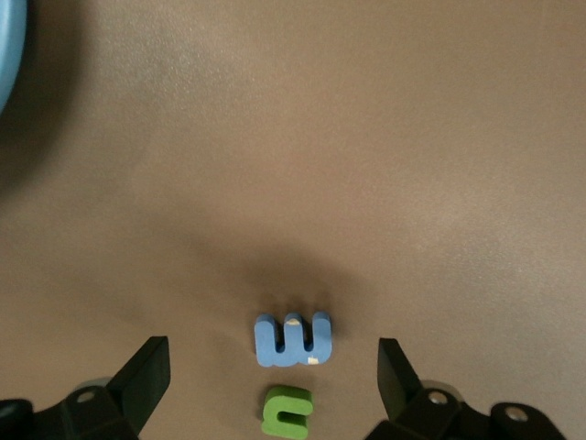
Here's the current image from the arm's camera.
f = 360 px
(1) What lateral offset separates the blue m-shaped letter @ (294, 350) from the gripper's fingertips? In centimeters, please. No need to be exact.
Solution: Right by 1 cm.
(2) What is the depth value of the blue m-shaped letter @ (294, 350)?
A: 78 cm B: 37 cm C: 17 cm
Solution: C
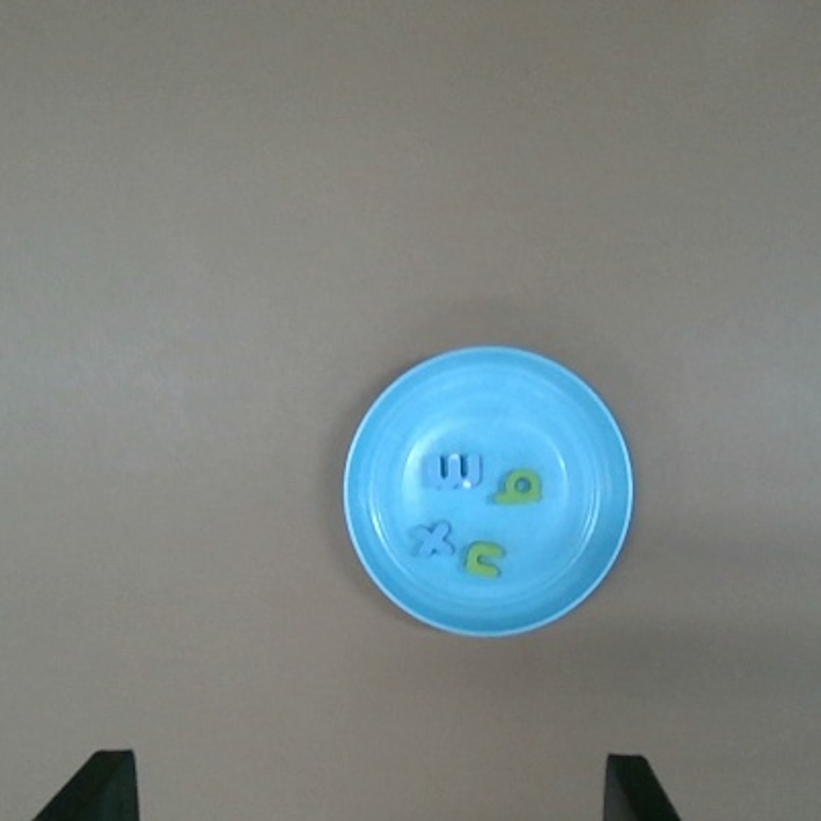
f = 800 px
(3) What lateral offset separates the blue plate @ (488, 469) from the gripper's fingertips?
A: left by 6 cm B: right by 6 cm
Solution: B
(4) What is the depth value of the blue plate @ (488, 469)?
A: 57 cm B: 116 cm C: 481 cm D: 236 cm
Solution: A
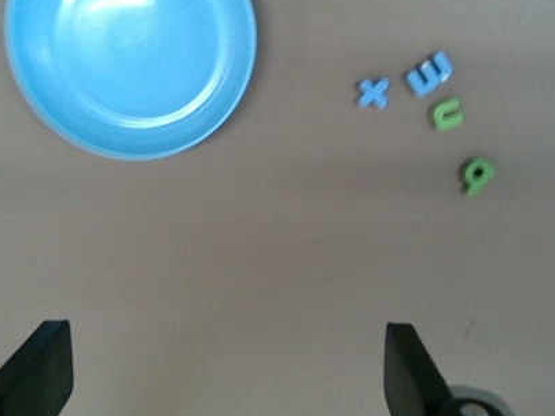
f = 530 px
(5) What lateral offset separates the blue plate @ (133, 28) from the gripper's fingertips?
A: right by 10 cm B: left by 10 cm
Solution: B
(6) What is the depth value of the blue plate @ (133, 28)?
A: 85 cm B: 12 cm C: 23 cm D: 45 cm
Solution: D
